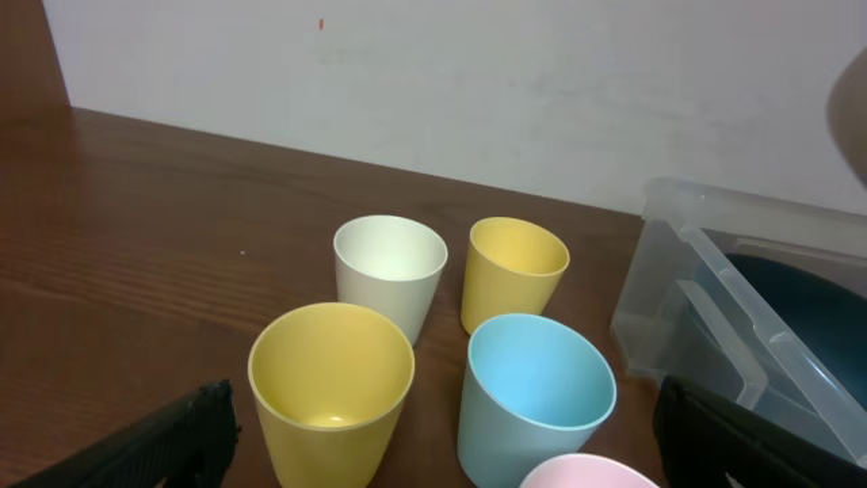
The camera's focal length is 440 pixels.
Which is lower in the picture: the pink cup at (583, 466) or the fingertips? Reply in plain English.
The pink cup at (583, 466) is lower in the picture.

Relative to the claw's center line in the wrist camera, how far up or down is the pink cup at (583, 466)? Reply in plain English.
Just 4.3 inches down.

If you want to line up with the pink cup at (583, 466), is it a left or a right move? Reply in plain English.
Right for the pink cup at (583, 466).

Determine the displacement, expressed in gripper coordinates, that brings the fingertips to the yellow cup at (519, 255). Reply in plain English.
Shift 2.7 inches to the right, 3.7 inches down and 9.7 inches forward.

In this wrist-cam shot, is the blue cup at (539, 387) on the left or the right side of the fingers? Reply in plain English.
That's right.

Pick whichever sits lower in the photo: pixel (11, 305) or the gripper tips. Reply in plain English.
The gripper tips are lower in the photo.

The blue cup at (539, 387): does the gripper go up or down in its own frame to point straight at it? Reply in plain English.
For pointing at the blue cup at (539, 387), the required vertical shift in gripper coordinates is down.

